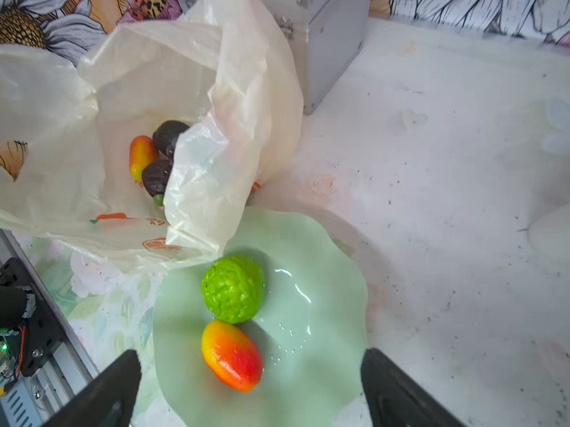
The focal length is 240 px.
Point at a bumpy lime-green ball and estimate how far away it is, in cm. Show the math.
Position in the image: (232, 285)
Endpoints: (203, 298), (265, 280)
Size in pixels = sqrt((265 - 203)^2 + (298 - 280)^2) = 65 px
Physical size: about 7.0 cm
Depth = focal length * physical size / size in pixels = 240 * 7.0 / 65 = 25.8 cm
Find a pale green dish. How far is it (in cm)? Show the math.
Position in the image: (306, 330)
Endpoints: (154, 317), (364, 317)
Size in pixels = 364 - 154 = 210 px
Physical size: about 21.8 cm
Depth = focal length * physical size / size in pixels = 240 * 21.8 / 210 = 24.9 cm
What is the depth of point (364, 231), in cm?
30.7
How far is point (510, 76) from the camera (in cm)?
33.6
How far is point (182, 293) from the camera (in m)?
0.29
